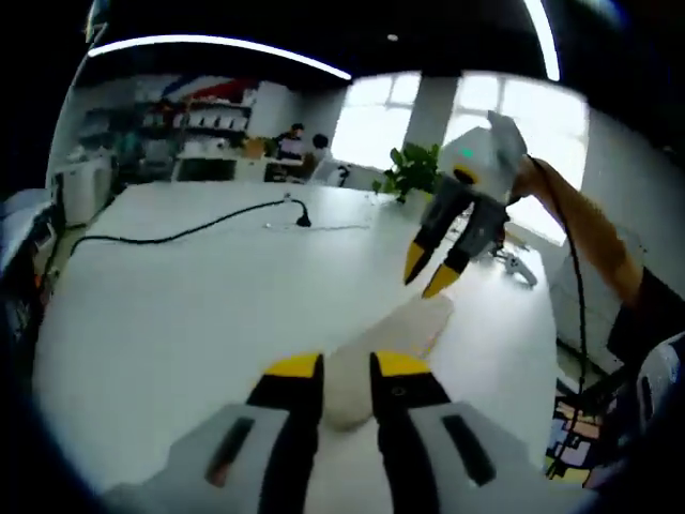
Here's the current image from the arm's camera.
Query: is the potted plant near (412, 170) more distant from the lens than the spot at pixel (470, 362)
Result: yes
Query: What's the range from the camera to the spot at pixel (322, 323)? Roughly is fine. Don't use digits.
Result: two hundred thirty-nine millimetres
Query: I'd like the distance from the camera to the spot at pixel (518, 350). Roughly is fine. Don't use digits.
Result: two hundred forty-two millimetres
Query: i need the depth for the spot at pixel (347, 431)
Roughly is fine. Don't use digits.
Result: one hundred twenty-eight millimetres
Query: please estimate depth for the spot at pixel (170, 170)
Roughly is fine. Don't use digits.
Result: two thousand five hundred twenty-six millimetres
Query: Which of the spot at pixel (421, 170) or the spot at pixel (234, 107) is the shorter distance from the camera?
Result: the spot at pixel (421, 170)
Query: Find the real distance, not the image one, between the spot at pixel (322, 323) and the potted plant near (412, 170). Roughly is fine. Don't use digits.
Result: eight hundred fifty-two millimetres
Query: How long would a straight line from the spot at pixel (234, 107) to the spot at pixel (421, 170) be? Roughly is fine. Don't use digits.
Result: four thousand three hundred forty-three millimetres
